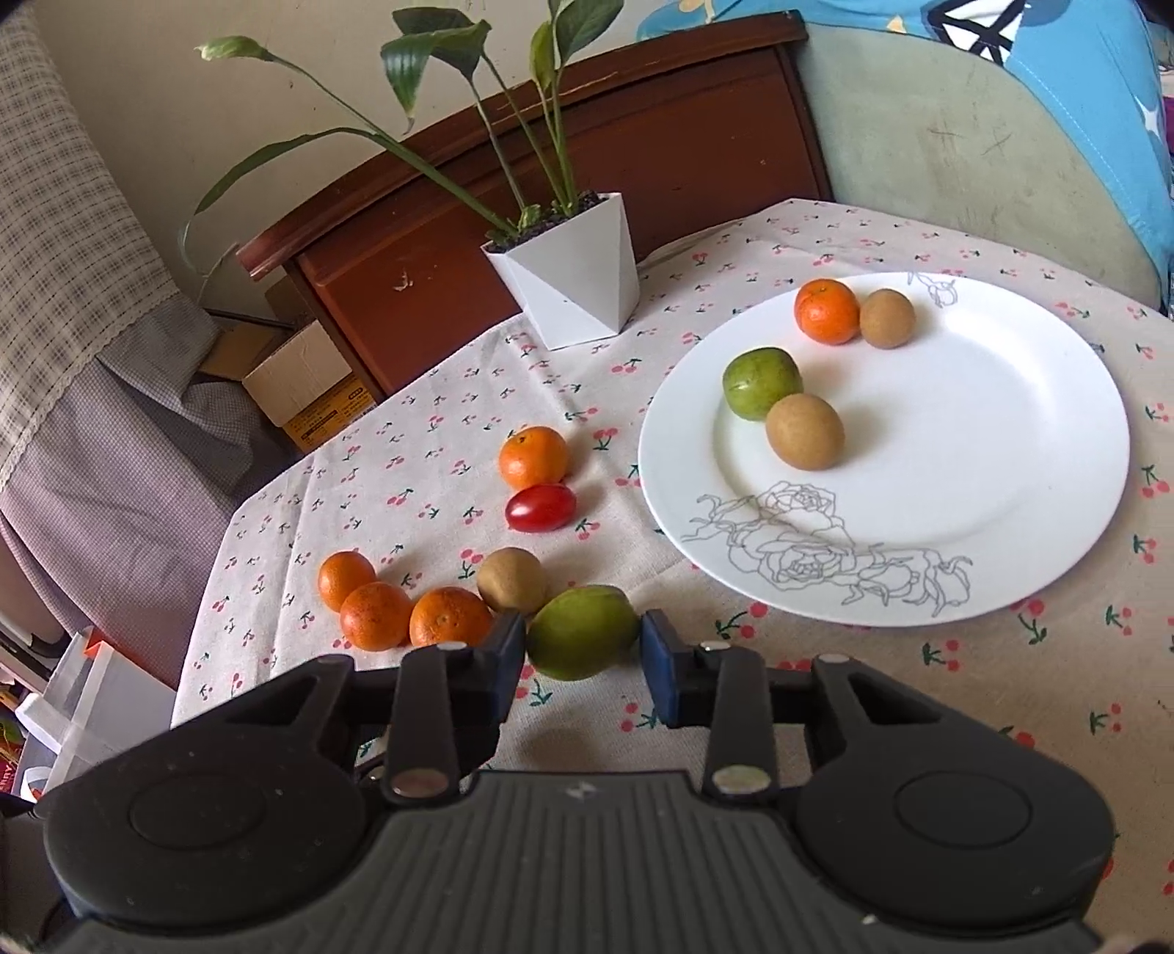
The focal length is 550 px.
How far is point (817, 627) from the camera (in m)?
0.15
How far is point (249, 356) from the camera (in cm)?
56.9
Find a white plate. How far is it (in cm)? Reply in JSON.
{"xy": [1028, 454], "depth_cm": 14.5}
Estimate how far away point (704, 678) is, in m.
0.10
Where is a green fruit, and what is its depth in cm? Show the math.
Location: (584, 632)
Opposite edges: (559, 592), (602, 671)
Apparent size = √((602 − 559)² + (671 − 592)²) = 90 px
True size ≈ 2.4 cm
Distance = focal length × true size / apparent size = 550 × 2.4 / 90 = 14.7 cm
